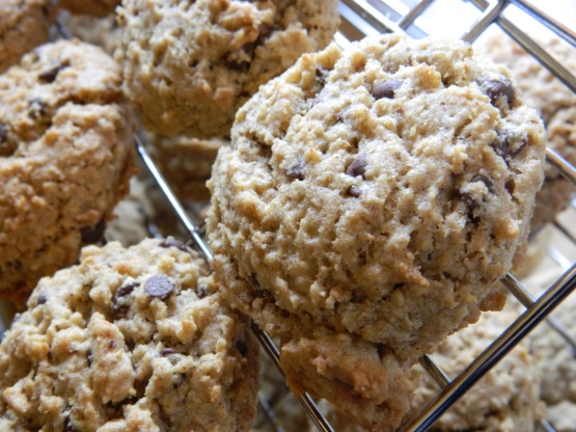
Input: To grasp the chocolate chip cookie at pixel (x=376, y=204), what opening width is needed?
Output: around 6.3 centimeters
Input: What's the range from the camera to the chocolate chip cookie at pixel (x=376, y=204)?
Output: around 16.6 centimeters
